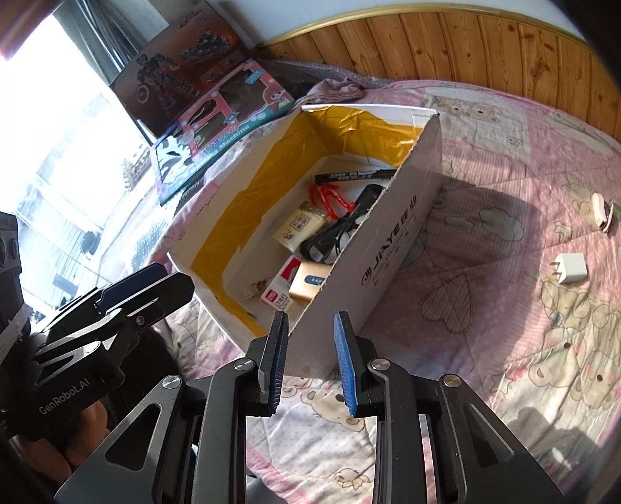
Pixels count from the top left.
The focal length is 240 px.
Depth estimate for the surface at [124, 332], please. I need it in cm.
It's about 8.5 cm away.

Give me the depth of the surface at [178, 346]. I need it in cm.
Looks like 33.9 cm.

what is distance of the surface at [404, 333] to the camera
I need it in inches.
The depth is 9.0 in.

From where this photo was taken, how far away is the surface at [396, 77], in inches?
It's 18.7 in away.

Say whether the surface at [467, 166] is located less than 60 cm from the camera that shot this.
Yes

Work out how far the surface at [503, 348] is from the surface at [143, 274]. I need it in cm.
~32.9 cm

